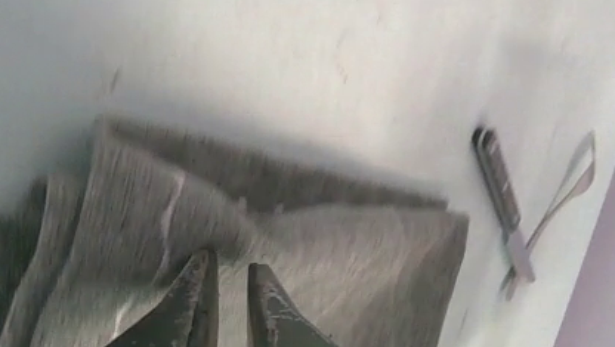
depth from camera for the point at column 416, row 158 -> 29.4 cm
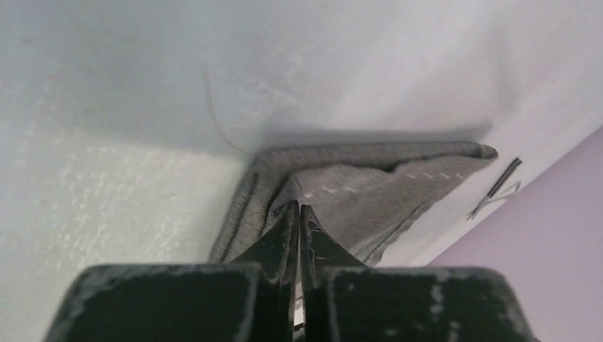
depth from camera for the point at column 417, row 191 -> 24.1 cm
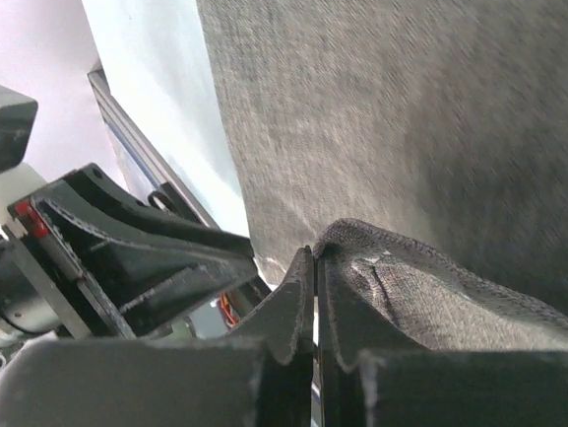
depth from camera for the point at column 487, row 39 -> 10.3 cm
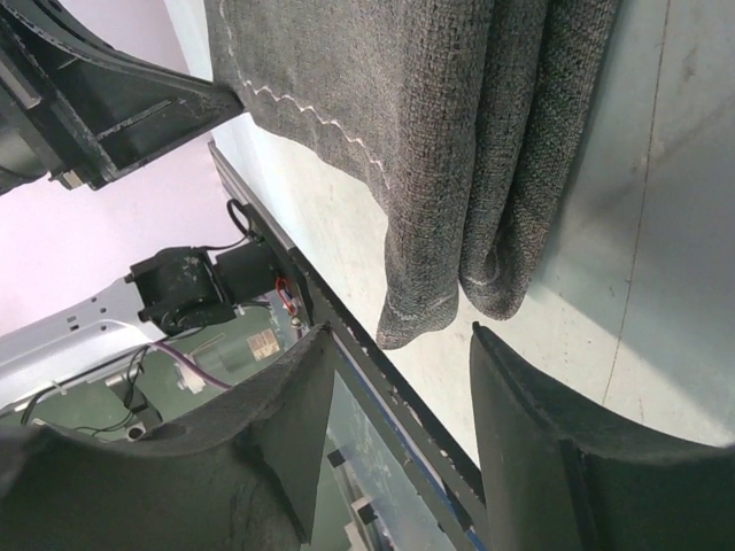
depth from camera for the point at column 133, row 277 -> 53.3 cm
